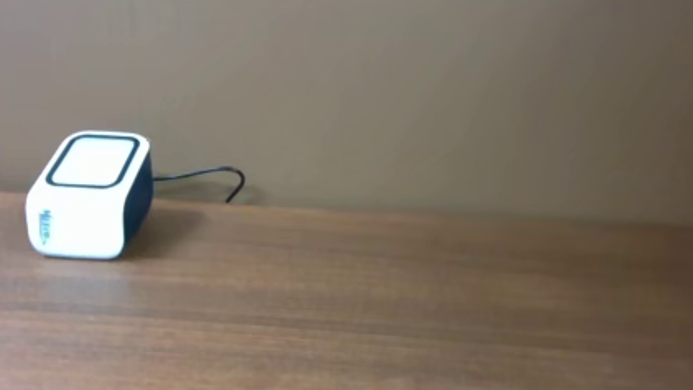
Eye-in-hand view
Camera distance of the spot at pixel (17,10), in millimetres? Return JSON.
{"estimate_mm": 561}
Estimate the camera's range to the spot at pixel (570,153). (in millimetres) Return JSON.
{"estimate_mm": 612}
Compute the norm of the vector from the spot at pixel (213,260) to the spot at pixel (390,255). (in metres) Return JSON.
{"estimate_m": 0.173}
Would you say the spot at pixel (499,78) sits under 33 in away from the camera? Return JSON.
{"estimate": true}
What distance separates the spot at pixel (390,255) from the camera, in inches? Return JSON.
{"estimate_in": 21.0}
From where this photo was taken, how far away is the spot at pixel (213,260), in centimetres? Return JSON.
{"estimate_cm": 50.5}
